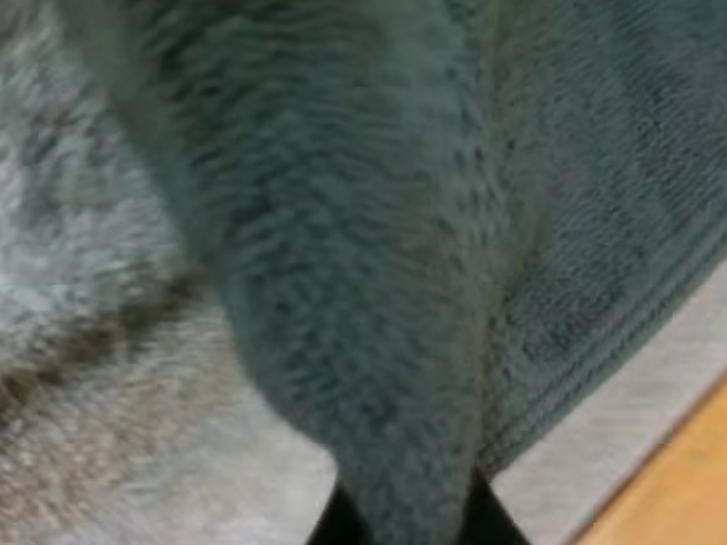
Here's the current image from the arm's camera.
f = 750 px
1. Tell me how far into the scene the surface at (247, 502) sits, measured from the camera.
16.6 cm.
2. Tell me how far into the scene the surface at (141, 466) sits, measured from the camera.
15.0 cm.
3. Tell me how far into the scene the surface at (689, 434) sits, measured from the camera.
25.7 cm.
